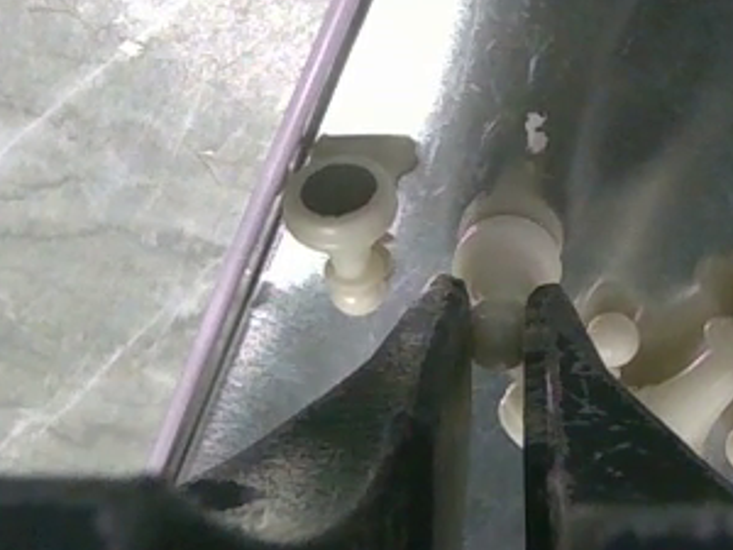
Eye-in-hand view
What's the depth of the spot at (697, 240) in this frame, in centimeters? 15.4 cm.
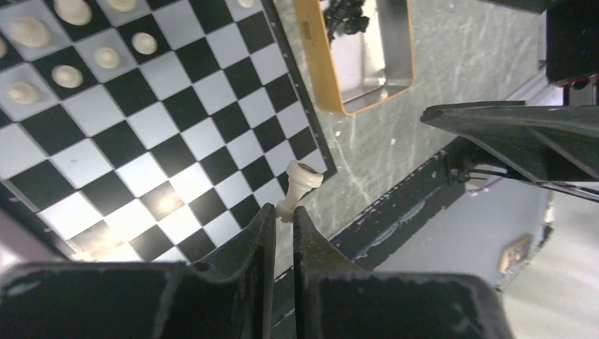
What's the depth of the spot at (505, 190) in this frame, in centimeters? 68.5 cm.
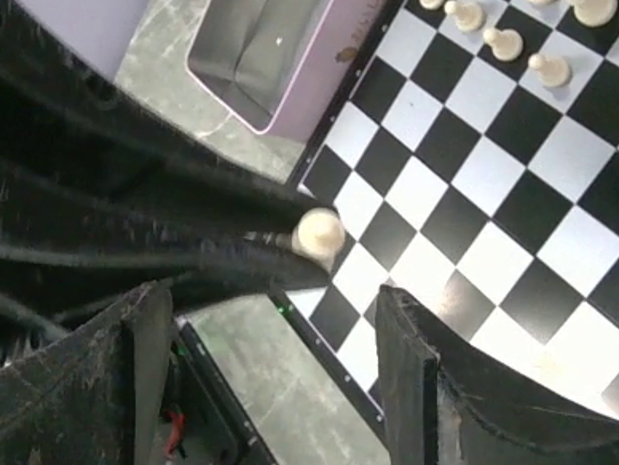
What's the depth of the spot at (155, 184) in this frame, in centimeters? 19.0 cm.
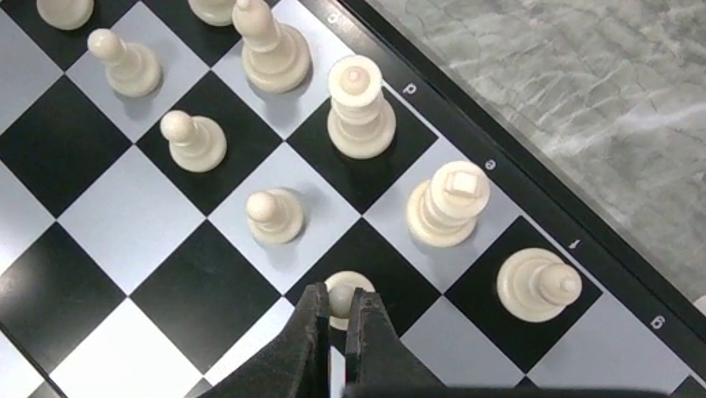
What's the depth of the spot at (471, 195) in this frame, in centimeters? 12.4 cm.
